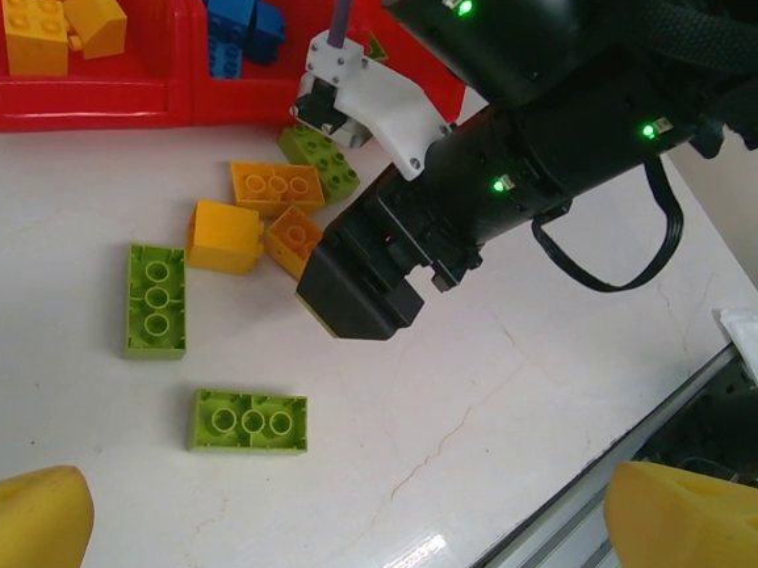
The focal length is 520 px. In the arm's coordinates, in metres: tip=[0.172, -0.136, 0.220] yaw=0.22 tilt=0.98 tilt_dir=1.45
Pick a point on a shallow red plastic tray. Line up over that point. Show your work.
Shallow red plastic tray: at (76, 106)
Spot straight below the gripper: (169, 528)
Offset right in the picture: about -0.086 m
Offset up in the picture: about 0.221 m
Picture right, in the arm's axes = (cos(yaw), sin(yaw)) = (cos(0.22), sin(0.22)) = (0.976, 0.218)
Picture up, in the arm's axes = (-sin(yaw), cos(yaw)) = (-0.218, 0.976)
Move = offset right * picture right + offset up * picture up = -0.086 * (0.976, 0.218) + 0.221 * (-0.218, 0.976) = (-0.132, 0.197) m
Goal = tip + move = (0.172, -0.136) + (-0.132, 0.197) = (0.040, 0.061) m
Distance to move = sqrt((-0.132)^2 + 0.197^2) = 0.237 m
Lined up to begin with (within 0.02 m)? 0.237 >= 0.02, so no
